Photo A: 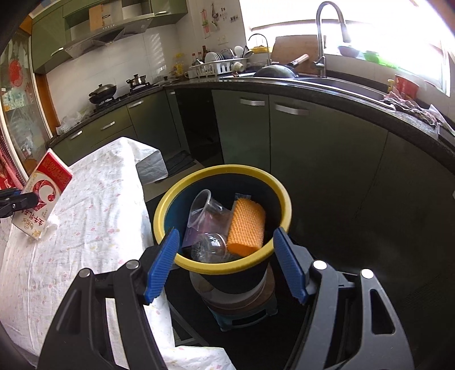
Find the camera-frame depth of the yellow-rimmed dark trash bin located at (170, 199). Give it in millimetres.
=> Looks like 329 millimetres.
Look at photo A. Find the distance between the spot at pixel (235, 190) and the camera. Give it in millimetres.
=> The camera is 385 millimetres from the spot at pixel (235, 190).
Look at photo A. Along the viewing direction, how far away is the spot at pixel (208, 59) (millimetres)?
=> Close to 1233 millimetres.
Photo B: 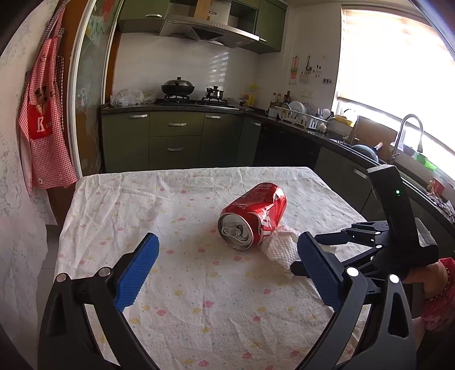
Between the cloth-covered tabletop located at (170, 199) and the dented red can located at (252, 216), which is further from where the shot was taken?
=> The cloth-covered tabletop is further away.
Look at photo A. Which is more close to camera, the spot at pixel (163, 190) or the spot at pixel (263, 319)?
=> That would be the spot at pixel (263, 319).
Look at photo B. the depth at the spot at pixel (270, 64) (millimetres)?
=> Estimated at 1705 millimetres.
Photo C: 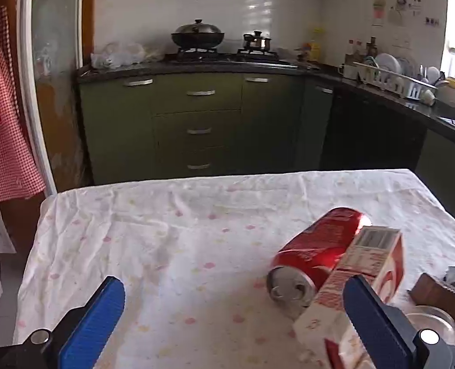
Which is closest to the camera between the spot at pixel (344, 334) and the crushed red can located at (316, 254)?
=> Looks like the spot at pixel (344, 334).
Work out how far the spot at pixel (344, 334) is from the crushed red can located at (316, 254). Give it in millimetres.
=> Estimated: 78 millimetres.
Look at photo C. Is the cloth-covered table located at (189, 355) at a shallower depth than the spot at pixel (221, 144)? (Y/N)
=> Y.
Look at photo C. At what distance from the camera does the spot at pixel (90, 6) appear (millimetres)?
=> I'd say 1295 millimetres.
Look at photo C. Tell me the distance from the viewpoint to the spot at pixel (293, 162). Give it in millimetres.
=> Roughly 1780 millimetres from the viewpoint.
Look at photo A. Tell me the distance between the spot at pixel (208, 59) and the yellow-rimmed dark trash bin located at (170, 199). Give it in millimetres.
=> Best guess: 1452 millimetres.
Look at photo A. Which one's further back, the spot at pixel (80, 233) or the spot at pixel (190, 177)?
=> The more distant is the spot at pixel (190, 177).
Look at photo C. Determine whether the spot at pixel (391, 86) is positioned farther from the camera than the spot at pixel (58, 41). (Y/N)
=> Y.
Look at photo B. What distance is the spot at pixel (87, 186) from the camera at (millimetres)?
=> 257 millimetres.
